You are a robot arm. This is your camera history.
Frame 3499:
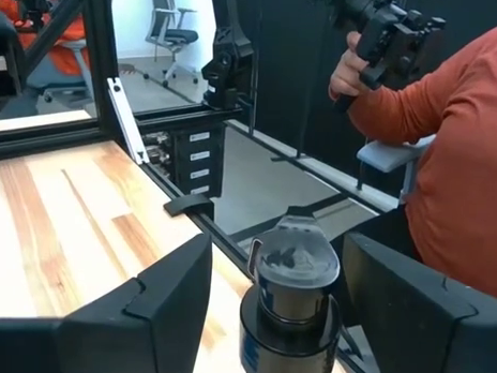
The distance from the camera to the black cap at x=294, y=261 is 0.09 meters.
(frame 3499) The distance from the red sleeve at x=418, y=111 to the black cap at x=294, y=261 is 0.71 meters.
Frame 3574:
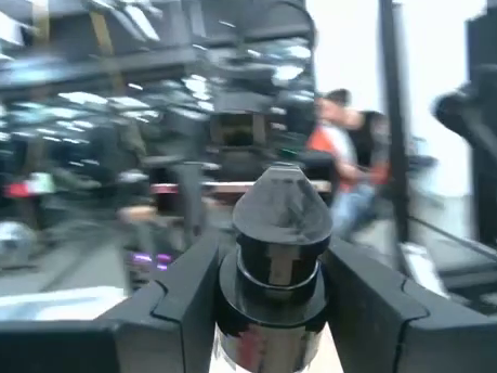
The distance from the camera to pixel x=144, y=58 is 4.03 meters.
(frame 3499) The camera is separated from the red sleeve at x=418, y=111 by 0.70 meters.
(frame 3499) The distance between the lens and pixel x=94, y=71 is 0.55 meters.
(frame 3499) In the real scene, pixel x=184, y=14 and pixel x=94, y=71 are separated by 3.49 meters, point to point.
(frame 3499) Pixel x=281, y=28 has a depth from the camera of 2.34 meters.
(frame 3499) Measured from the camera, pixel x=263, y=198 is 2.01 meters away.
